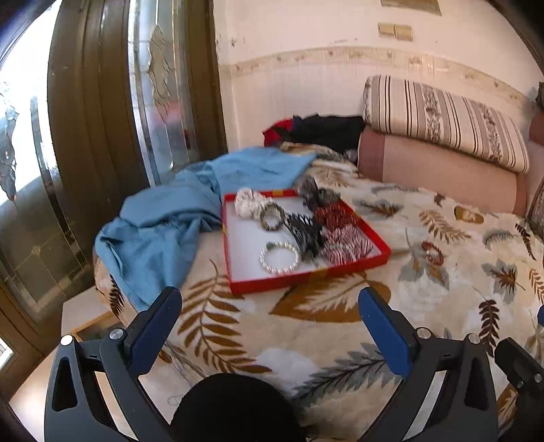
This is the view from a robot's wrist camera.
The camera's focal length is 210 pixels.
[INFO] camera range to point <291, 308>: 25.7 cm
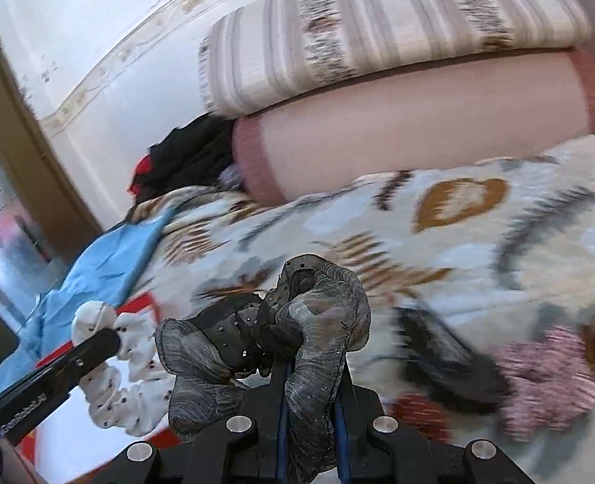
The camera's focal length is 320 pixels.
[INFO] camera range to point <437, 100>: 47.2 cm
